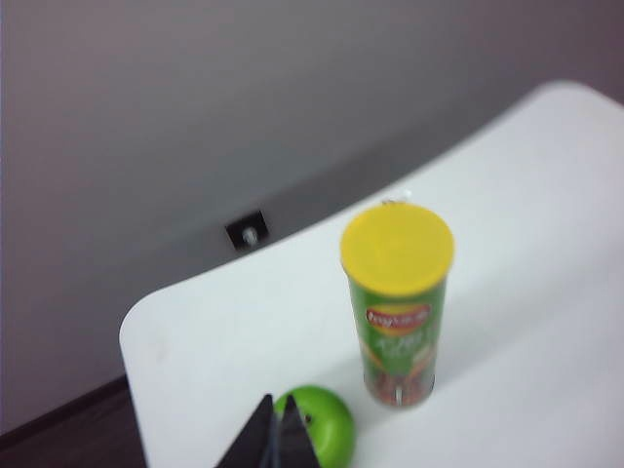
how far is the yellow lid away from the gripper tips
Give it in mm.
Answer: about 200 millimeters
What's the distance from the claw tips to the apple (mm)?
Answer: about 285 millimeters
